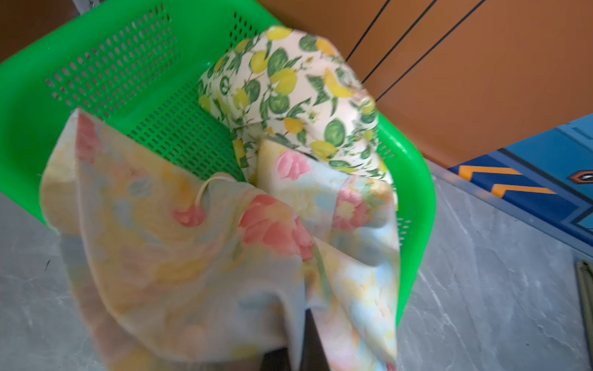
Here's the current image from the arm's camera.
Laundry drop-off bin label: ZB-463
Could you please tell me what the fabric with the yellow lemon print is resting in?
A green basket
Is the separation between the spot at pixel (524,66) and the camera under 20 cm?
no
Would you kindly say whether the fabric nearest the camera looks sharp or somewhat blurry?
Somewhat blurry
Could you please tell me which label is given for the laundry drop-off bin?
ZB-463
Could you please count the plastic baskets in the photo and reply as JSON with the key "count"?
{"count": 1}
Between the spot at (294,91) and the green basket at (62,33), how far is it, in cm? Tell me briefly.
Close to 19.6 cm.
